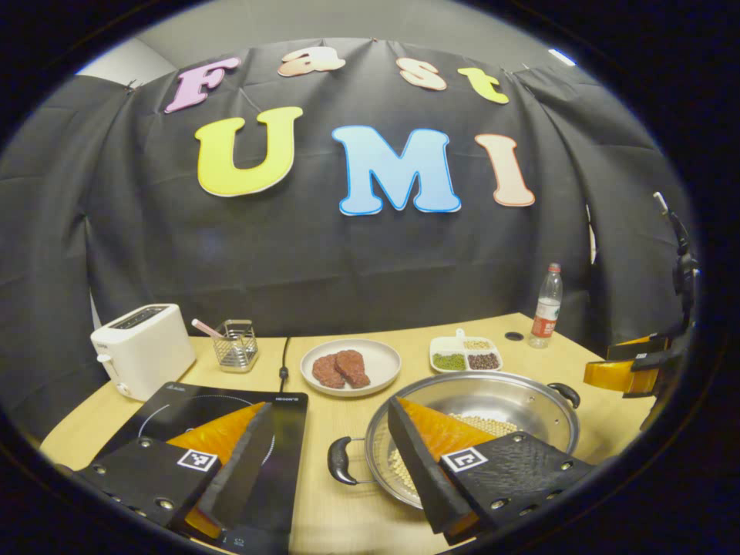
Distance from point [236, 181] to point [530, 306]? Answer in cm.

116.0 cm

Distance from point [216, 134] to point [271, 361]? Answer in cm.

81.3 cm

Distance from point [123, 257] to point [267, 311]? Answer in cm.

60.3 cm

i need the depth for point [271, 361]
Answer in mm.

539 mm

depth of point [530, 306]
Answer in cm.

83.8 cm

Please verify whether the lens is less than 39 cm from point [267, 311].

No

